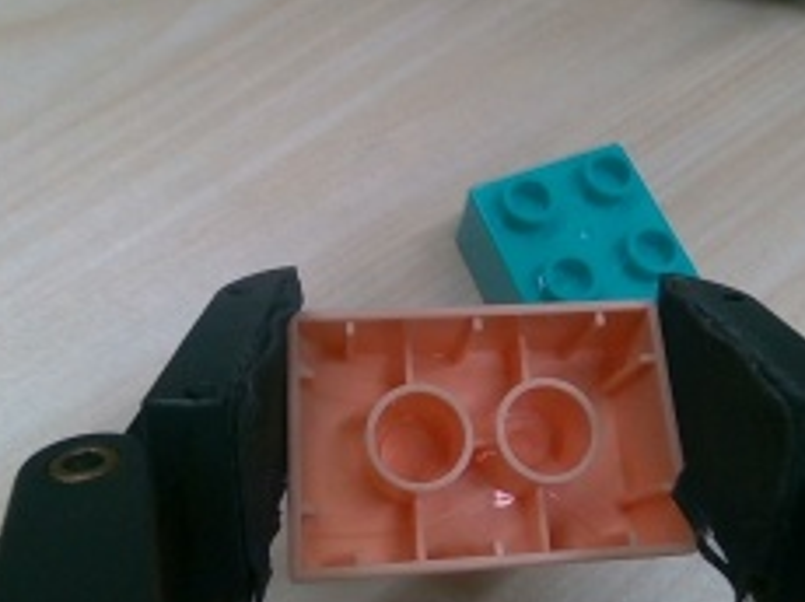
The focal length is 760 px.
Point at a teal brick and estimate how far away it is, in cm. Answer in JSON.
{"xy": [568, 239], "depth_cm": 13.3}
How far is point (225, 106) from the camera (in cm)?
16.3
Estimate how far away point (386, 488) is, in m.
0.082
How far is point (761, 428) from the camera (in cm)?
7.3
